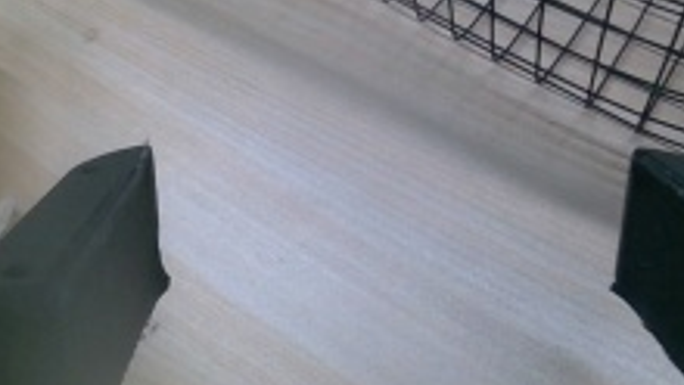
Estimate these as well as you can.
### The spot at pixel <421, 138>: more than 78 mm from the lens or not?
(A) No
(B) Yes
B

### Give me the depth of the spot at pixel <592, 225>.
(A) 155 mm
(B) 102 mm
A

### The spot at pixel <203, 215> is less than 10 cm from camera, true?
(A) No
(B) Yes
A

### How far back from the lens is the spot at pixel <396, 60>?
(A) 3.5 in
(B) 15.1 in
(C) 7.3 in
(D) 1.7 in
C

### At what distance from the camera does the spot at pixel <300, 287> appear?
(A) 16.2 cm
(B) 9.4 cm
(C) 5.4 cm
A

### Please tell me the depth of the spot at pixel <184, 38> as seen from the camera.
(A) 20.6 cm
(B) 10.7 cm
A

